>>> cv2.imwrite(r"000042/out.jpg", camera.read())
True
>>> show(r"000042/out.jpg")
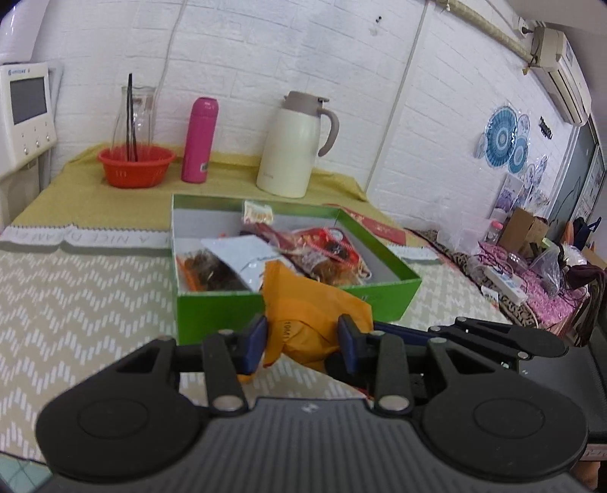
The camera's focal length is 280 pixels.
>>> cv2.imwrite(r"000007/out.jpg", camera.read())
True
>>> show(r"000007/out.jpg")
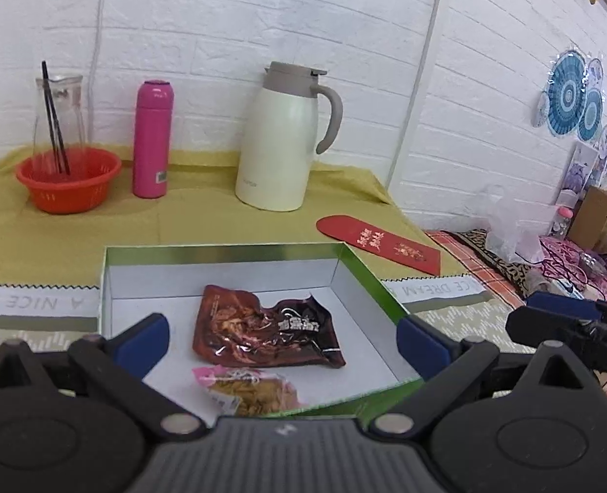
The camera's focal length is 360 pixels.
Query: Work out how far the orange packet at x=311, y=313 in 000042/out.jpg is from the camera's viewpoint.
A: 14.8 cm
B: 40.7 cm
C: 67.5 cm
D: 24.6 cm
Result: A
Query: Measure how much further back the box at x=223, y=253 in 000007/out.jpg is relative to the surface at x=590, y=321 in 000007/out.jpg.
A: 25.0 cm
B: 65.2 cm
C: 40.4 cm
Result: A
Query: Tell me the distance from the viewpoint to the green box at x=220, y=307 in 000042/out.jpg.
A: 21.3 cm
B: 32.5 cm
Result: A
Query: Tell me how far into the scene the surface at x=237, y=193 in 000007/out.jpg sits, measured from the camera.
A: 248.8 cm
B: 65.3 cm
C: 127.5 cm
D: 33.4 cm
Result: B
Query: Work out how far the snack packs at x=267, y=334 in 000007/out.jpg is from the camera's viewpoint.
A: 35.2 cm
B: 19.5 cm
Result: A
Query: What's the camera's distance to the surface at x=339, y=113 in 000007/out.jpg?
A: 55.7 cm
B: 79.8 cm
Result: A
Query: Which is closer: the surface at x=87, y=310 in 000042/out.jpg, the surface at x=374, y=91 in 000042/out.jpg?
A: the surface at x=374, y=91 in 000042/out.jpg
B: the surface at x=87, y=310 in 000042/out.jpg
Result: B
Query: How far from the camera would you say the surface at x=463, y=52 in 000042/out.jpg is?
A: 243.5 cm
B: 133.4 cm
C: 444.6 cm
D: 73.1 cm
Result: D
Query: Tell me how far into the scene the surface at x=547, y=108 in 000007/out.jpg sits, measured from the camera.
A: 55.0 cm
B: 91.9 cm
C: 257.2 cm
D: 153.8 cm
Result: B
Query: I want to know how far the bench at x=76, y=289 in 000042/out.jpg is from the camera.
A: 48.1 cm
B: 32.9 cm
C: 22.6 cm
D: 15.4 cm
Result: C
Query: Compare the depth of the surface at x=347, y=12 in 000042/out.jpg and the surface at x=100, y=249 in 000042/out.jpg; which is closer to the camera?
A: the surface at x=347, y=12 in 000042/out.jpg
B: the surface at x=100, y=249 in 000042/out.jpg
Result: B
